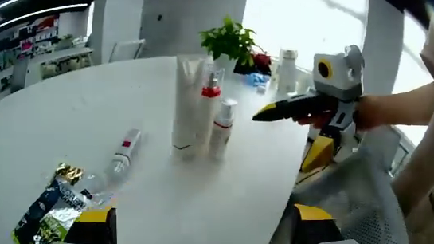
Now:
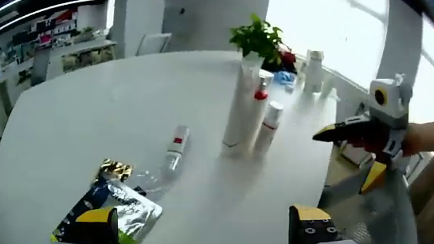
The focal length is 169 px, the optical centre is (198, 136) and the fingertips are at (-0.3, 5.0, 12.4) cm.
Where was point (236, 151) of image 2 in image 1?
[187, 153]
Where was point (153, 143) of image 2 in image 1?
[106, 147]
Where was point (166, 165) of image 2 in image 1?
[111, 168]
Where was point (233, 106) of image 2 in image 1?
[178, 105]
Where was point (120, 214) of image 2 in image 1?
[67, 216]
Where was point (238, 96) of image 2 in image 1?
[181, 94]
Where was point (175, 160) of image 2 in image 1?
[121, 163]
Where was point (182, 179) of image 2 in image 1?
[130, 182]
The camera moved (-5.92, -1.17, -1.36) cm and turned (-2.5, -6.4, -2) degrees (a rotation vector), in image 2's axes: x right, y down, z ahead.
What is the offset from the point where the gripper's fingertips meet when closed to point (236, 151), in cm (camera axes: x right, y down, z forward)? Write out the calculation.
In image 1: (187, 153)
Lens distortion: small
With the camera's turn undone = (187, 153) rotated by (2.5, 6.4, 2) degrees = (205, 145)
Parallax in x = 205 − 236 = -31 px
Pixels from centre = 205 − 198 = 7 px
Depth = (focal length × move right − pixels from centre × move ahead) ÷ parallax = (169 × (-5.92) − 7 × (-1.36)) ÷ (-31) = (-1000.48 − (-9.52)) ÷ (-31) = -990.96 ÷ (-31) = 32.0 cm
Right of the camera ≈ 7.3 cm
Down from the camera ≈ 2.7 cm
Offset = (right, down, depth) − fingertips = (7.3, 2.7, 32.0) − (-0.3, 5.0, 12.4) = (7.6, -2.3, 19.6) cm
Between the fingers? no
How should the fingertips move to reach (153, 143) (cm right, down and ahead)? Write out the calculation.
In image 1: (106, 147)
Lens distortion: too large to triangulate
Depth by eye ≈ 33.8 cm
Right of the camera ≈ -9.2 cm
Down from the camera ≈ 1.5 cm
Offset = (right, down, depth) − fingertips = (-9.2, 1.5, 33.8) − (-0.3, 5.0, 12.4) = (-8.9, -3.5, 21.4) cm
Between the fingers? no
